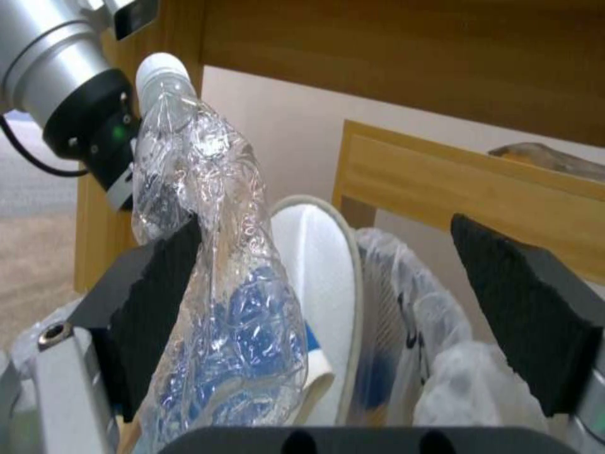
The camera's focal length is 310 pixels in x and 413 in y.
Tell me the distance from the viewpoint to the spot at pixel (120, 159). ~22.7cm
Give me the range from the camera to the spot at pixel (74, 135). ~21.7cm
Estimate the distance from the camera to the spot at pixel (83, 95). ~21.4cm
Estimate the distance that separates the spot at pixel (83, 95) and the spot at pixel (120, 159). ~3.9cm
